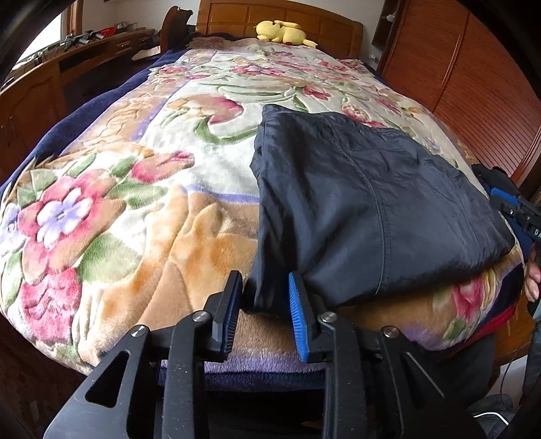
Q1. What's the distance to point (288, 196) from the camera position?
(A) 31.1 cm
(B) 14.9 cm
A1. B

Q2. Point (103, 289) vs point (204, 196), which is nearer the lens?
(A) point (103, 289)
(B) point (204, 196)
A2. A

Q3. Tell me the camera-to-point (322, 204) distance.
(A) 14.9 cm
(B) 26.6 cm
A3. A

